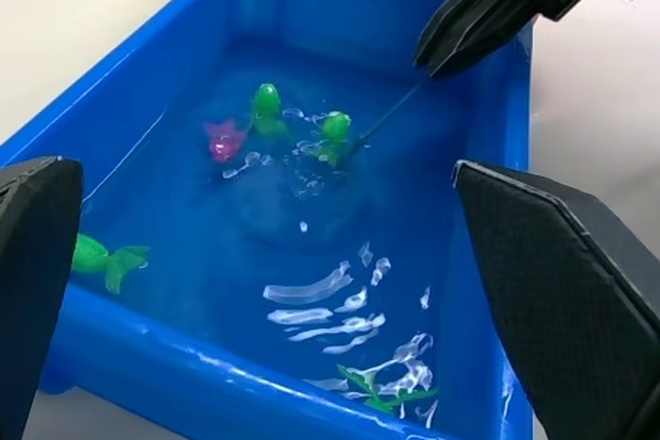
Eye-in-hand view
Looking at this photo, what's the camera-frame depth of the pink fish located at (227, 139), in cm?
31.3 centimeters

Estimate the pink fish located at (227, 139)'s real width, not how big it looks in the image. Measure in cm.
2.0 centimeters

